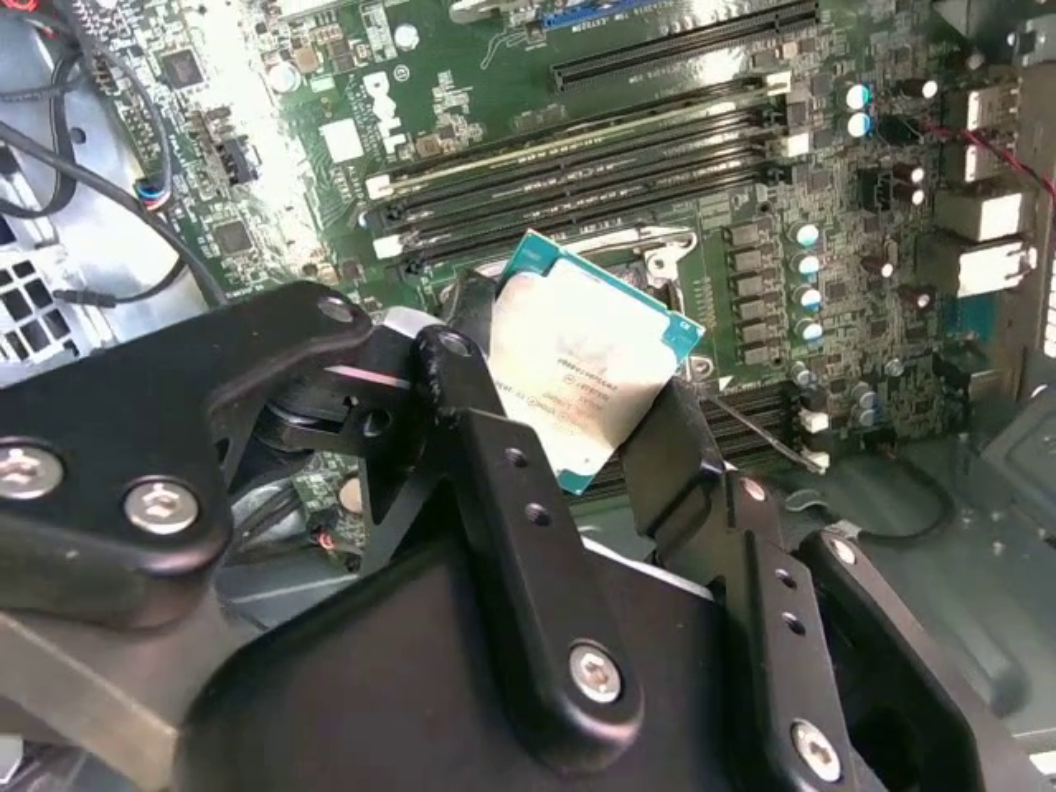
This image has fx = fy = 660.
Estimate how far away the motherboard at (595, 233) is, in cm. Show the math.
True size ≈ 31.2 cm
Opposite edges: (182, 233), (1022, 233)
Size in pixels = 1022 − 182 = 840 px
Distance from the camera = focal length × true size ÷ size in pixels = 660 × 31.2 ÷ 840 = 24.5 cm
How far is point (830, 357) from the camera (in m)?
0.28
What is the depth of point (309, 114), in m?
0.23
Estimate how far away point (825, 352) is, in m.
0.28
